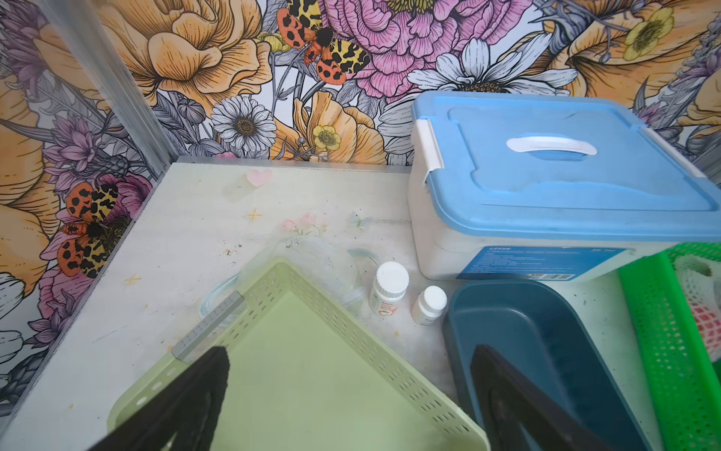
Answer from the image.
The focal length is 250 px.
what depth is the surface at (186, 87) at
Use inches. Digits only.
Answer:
17.8
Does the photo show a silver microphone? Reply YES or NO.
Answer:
NO
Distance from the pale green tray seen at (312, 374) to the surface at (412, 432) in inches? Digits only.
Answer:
5.2
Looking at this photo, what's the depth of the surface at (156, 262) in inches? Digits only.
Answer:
15.8
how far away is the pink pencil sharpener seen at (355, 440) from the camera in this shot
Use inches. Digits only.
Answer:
Pink pencil sharpener not found
